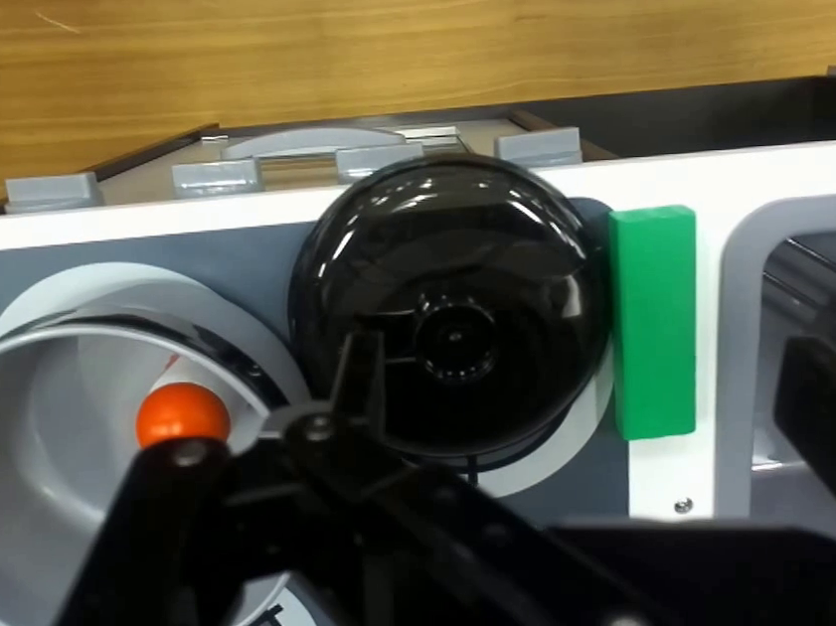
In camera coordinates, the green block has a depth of 0.274 m.
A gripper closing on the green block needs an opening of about 0.030 m.
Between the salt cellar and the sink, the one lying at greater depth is the sink.
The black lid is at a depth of 0.261 m.
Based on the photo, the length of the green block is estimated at 0.091 m.
